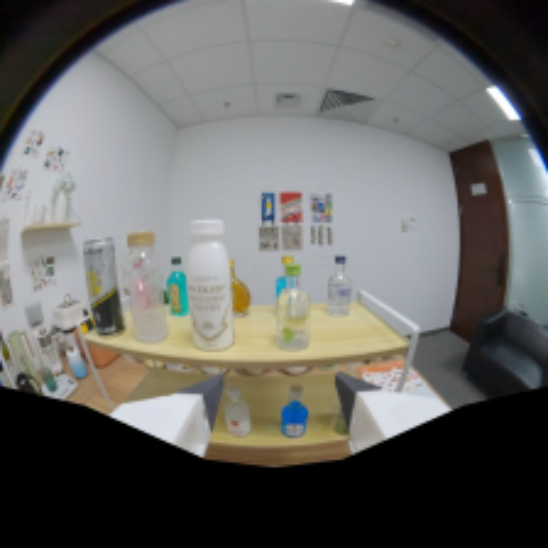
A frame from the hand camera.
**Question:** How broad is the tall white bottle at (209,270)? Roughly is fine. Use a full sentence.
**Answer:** The tall white bottle at (209,270) is roughly 2 inches across.

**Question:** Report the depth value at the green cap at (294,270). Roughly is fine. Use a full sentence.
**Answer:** The distance from the camera to the green cap at (294,270) is 9 inches.

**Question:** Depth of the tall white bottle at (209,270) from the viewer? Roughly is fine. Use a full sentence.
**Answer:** The z-distance from the camera to the tall white bottle at (209,270) is 9 inches.

